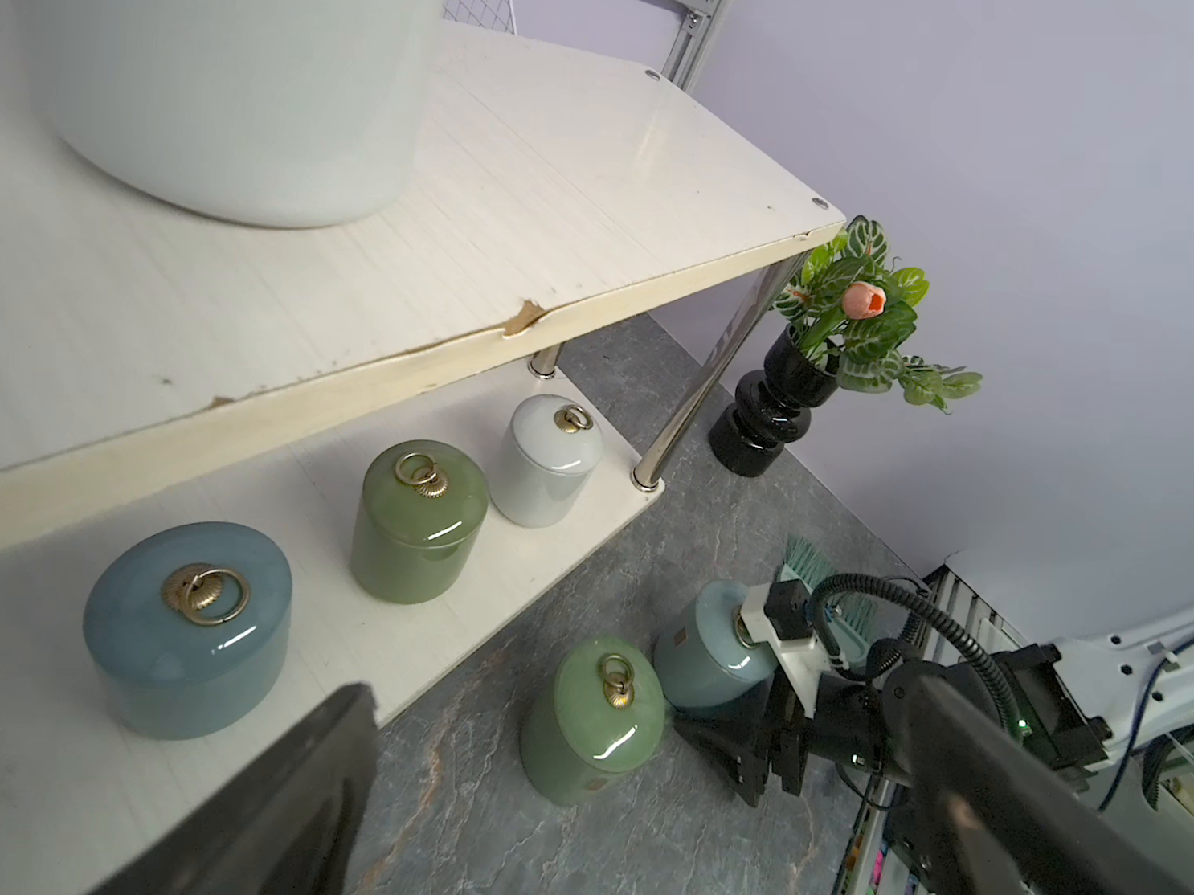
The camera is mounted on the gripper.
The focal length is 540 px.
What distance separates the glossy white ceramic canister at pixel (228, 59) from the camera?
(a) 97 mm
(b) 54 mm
(a)
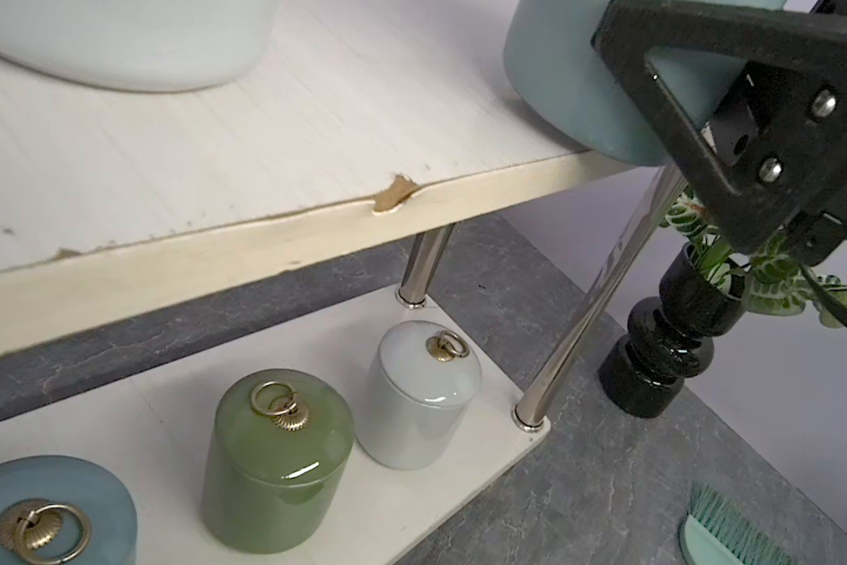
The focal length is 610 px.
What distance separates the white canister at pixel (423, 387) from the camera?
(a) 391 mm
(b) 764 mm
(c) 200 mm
(a)
